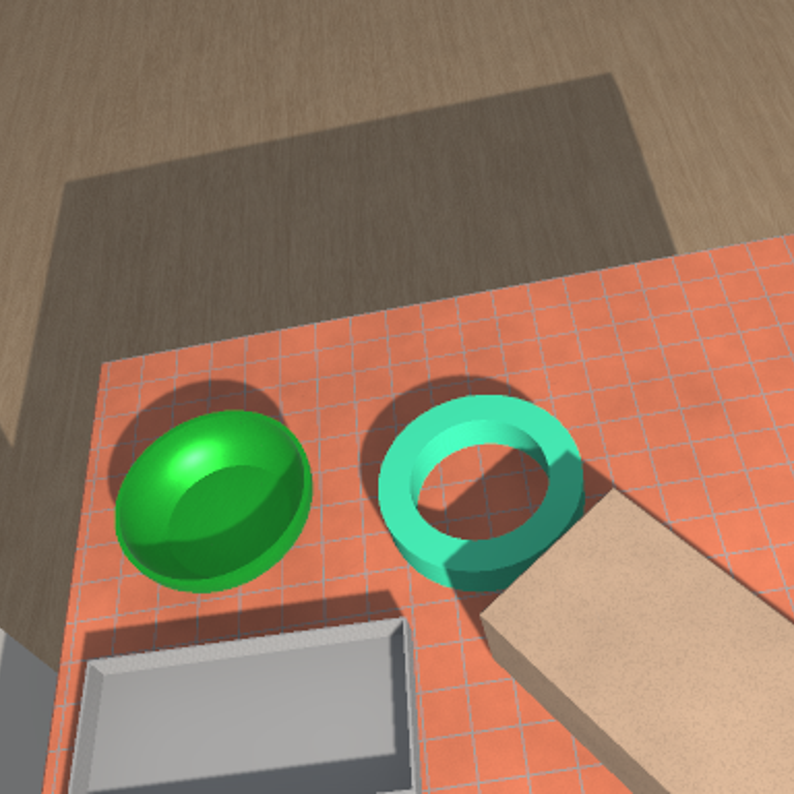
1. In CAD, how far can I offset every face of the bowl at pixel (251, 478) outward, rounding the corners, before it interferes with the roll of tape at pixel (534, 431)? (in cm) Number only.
3.6
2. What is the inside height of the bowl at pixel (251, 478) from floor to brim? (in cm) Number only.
2.9
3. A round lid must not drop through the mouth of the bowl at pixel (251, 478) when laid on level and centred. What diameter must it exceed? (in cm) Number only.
10.5
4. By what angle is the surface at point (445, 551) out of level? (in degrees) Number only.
0
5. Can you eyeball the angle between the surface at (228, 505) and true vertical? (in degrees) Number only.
90
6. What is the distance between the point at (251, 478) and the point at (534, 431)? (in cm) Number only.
16.8
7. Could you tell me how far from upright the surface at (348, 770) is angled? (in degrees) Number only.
90
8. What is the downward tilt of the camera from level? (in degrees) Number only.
52
